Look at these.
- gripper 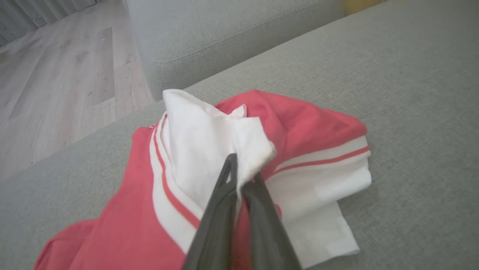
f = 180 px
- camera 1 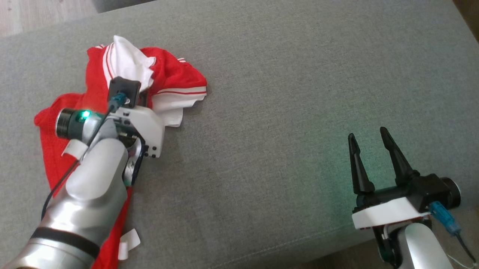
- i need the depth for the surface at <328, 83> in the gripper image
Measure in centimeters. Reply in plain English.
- 20.1 cm or so.
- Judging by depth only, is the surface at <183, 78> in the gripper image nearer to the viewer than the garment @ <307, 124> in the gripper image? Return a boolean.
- false
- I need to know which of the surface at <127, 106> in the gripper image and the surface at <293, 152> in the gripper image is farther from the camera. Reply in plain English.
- The surface at <127, 106> in the gripper image is the farther one.
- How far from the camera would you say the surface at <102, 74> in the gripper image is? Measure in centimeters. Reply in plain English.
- The depth is 115.1 cm.
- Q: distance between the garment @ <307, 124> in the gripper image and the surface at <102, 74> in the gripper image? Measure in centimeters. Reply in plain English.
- About 145.0 cm.
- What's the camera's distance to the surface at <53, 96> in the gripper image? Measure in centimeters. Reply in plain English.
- 110.0 cm.
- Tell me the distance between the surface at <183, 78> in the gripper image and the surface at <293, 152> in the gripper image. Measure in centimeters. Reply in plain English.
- The distance is about 37.1 cm.
